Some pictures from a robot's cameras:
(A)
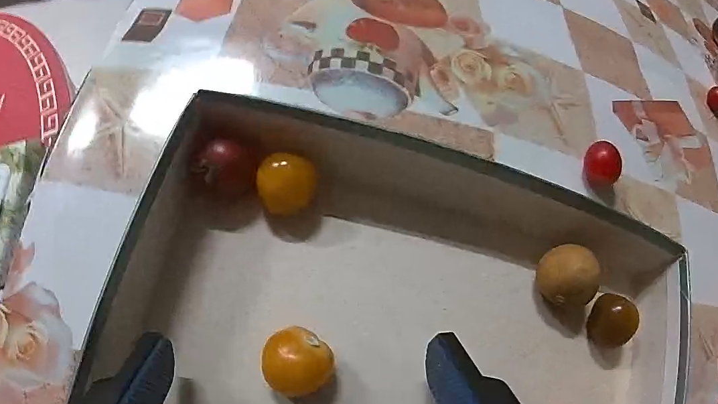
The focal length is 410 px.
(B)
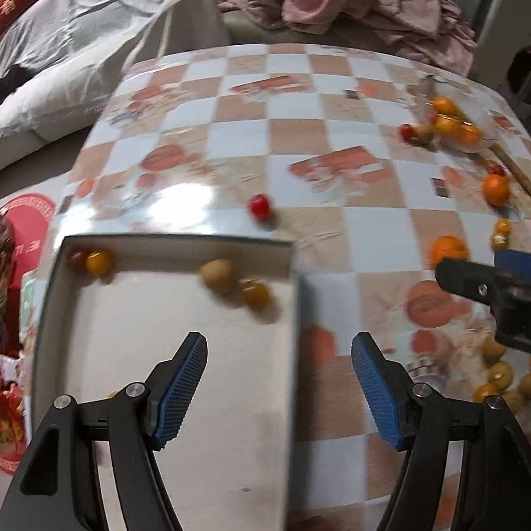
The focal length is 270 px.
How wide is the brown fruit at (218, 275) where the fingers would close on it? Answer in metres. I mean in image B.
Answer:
0.024m
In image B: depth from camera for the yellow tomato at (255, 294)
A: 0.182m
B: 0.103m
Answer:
A
